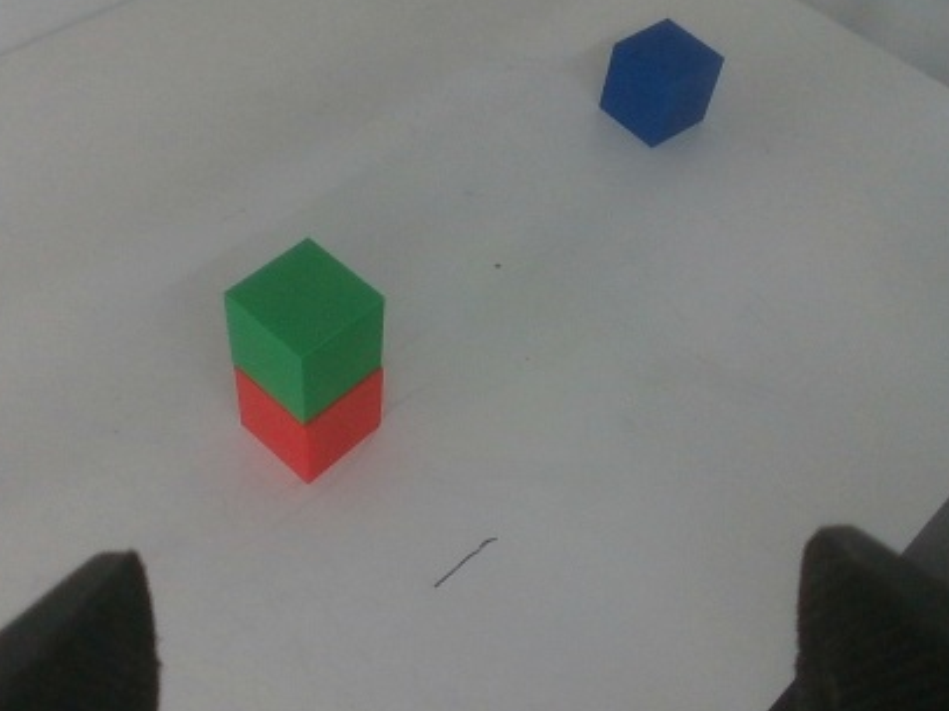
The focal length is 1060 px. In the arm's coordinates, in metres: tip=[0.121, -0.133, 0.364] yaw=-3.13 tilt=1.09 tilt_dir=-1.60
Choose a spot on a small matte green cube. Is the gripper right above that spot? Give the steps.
Small matte green cube: at (302, 307)
Going straight down, the gripper lands: below the image
Error right in the image ≈ -0.054 m
Error up in the image ≈ 0.258 m
Image right, in the arm's axes = (cos(yaw), sin(yaw)) = (cos(-3.13), sin(-3.13)) = (-1.000, -0.012)
Image up, in the arm's axes = (-sin(yaw), cos(yaw)) = (0.012, -1.000)
Move = error right × image right + error up × image up = -0.054 × (-1.000, -0.012) + 0.258 × (0.012, -1.000) = (0.057, -0.257) m
Goal = tip + move = (0.121, -0.133) + (0.057, -0.257) = (0.178, -0.390) m
Length of the move = √(0.057² + (-0.257)²) = 0.263 m
Lined up (within 0.02 m)? 0.263 ≥ 0.02, so no
